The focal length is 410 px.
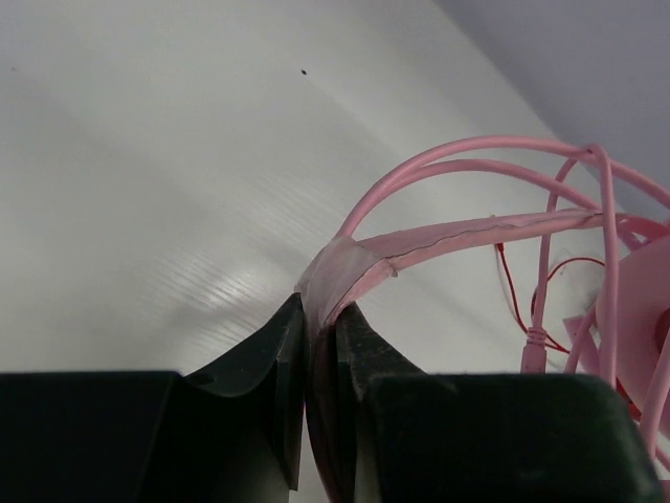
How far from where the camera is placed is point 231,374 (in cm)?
7.6

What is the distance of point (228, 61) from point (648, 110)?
0.500 m

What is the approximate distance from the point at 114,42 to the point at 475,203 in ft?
1.062

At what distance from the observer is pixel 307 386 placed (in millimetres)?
113

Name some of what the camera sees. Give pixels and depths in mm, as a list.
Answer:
- pink headband [419,244]: 125 mm

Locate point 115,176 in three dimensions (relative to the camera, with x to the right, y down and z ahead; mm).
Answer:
(-122, -44, 223)

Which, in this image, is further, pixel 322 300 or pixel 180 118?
pixel 180 118

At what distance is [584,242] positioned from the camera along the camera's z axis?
0.517 metres

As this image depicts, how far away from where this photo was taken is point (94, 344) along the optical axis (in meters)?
0.199

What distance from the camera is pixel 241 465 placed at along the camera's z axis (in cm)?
5.9

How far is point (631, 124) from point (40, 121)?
24.14 inches

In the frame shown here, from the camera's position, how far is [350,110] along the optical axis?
0.336 metres

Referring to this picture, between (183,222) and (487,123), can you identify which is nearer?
(183,222)

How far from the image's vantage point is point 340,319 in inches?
4.46

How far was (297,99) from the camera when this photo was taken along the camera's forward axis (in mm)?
308

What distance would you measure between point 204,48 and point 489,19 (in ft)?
1.130

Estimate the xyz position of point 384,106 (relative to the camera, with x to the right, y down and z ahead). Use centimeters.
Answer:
(4.1, -13.4, 36.2)

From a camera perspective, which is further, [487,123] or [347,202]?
[487,123]
